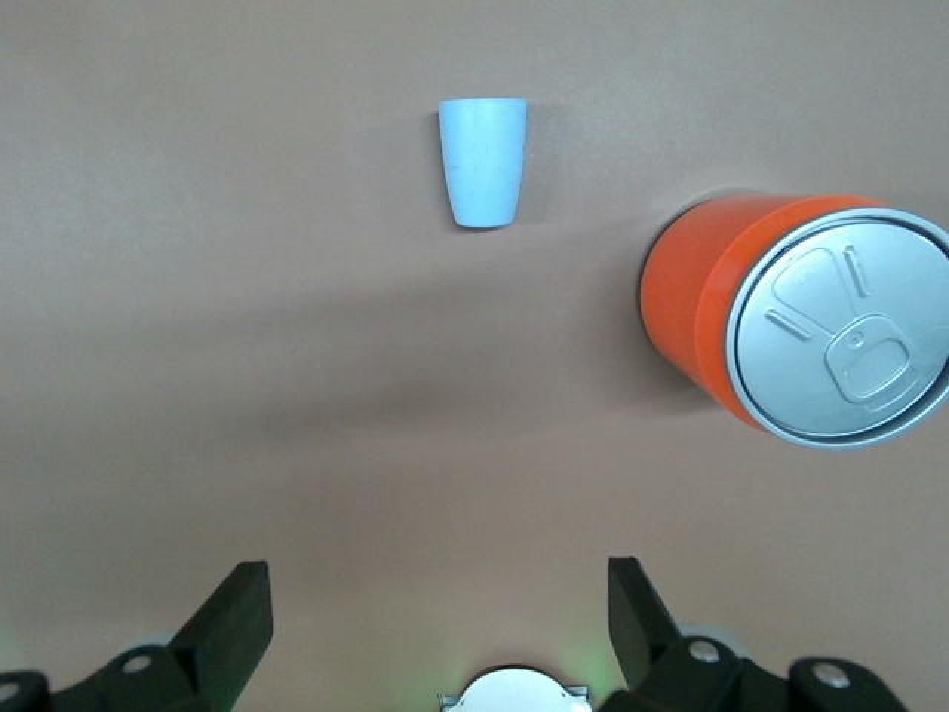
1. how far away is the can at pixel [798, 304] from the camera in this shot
37.4 cm
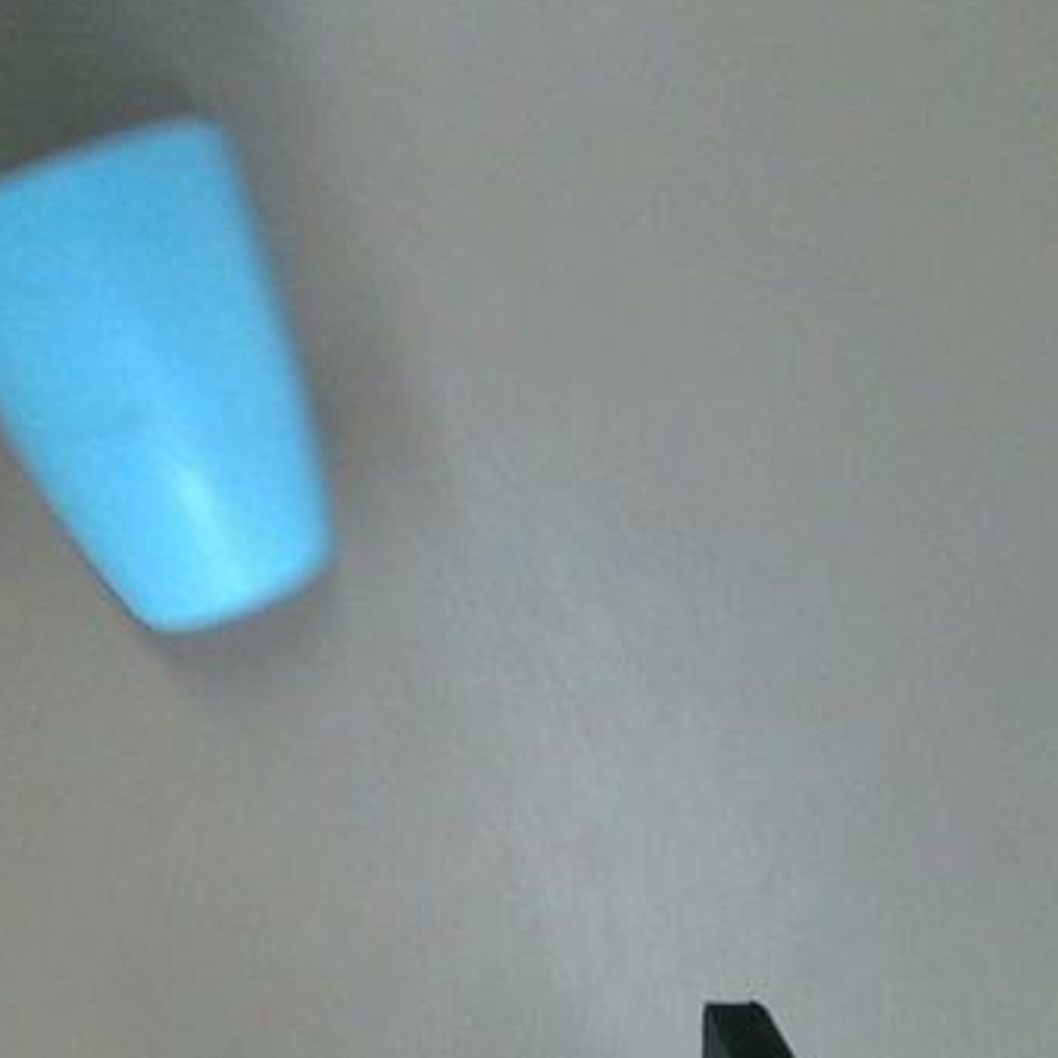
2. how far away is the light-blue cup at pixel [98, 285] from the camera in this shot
26.2 cm
